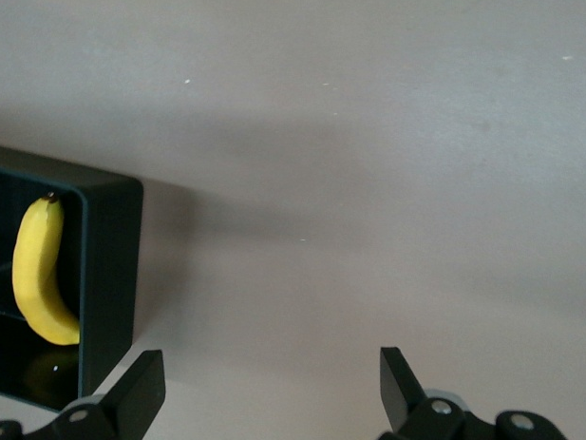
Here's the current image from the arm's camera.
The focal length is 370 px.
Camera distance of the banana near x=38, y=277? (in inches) About 16.2 in
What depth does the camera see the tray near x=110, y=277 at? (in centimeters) About 36.7 cm
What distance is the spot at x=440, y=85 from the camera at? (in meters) About 0.325 m
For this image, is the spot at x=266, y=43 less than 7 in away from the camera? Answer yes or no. No
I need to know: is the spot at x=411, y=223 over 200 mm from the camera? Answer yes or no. Yes
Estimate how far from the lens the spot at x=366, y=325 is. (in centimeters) About 39.5 cm
